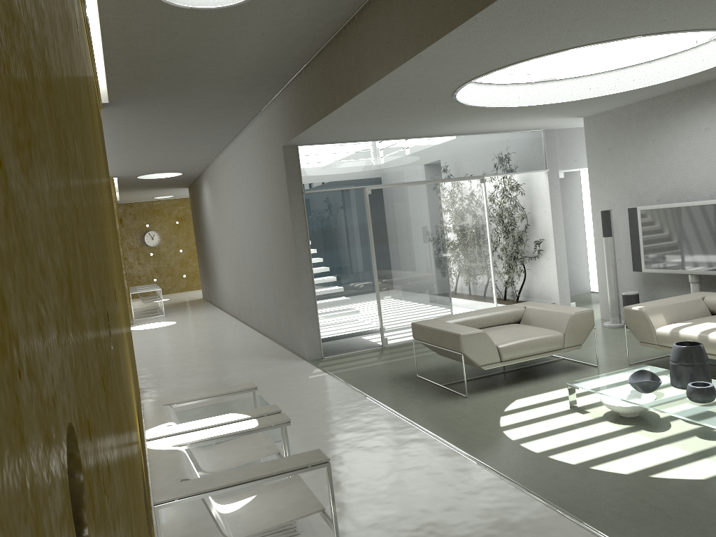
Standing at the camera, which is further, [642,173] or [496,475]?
[642,173]

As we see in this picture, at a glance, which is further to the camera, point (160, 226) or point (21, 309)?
point (160, 226)

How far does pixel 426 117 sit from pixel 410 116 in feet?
0.94

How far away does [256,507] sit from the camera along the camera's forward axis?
9.56ft

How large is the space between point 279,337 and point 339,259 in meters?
1.98

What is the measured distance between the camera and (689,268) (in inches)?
264

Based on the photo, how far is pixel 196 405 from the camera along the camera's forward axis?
6298 mm

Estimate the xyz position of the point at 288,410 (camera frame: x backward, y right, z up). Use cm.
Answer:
(-572, -64, -131)

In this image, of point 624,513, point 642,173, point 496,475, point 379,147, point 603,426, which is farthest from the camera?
point 379,147

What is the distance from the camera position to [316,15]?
16.0 feet

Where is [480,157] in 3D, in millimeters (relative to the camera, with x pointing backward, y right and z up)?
(-8636, 1709, 1544)

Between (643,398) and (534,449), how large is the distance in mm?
879

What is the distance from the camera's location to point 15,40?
0.46m

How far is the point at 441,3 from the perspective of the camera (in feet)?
12.3

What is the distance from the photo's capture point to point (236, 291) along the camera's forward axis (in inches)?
489

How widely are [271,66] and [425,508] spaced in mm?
4501

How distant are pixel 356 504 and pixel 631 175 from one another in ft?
18.9

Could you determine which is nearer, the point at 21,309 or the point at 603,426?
the point at 21,309

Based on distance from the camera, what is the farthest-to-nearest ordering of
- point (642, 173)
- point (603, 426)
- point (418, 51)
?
point (642, 173)
point (603, 426)
point (418, 51)

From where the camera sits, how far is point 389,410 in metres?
5.37

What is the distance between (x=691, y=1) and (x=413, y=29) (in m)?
1.66

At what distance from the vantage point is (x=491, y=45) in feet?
13.5

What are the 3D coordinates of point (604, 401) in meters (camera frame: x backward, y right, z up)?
(-4.69, 1.86, -1.01)
